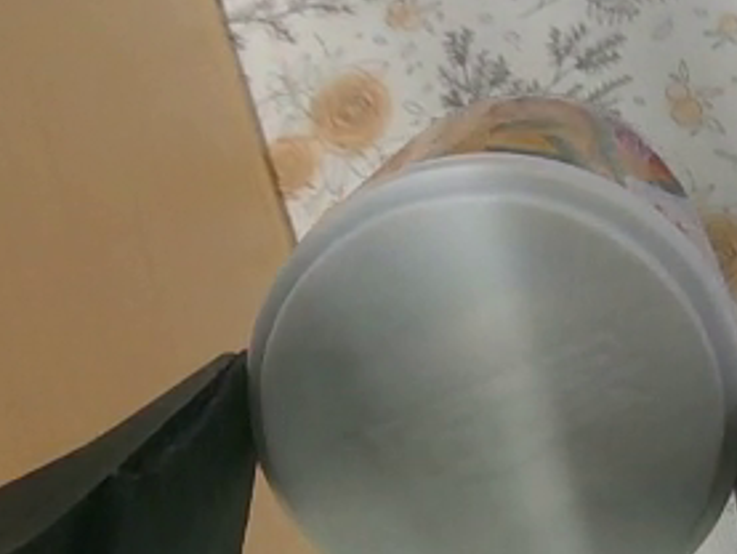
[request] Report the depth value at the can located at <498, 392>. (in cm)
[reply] approx. 13.2 cm
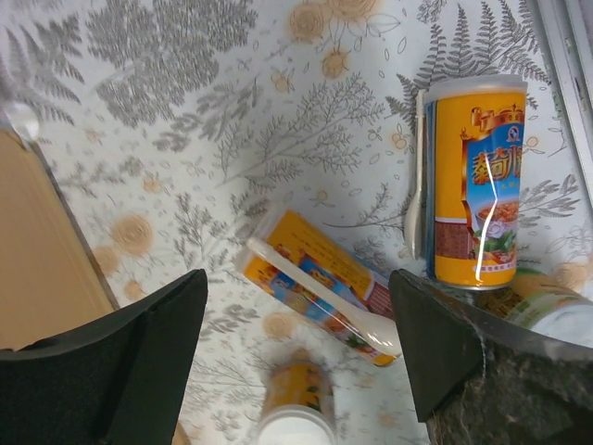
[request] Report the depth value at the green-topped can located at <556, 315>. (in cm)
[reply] approx. 23.7 cm
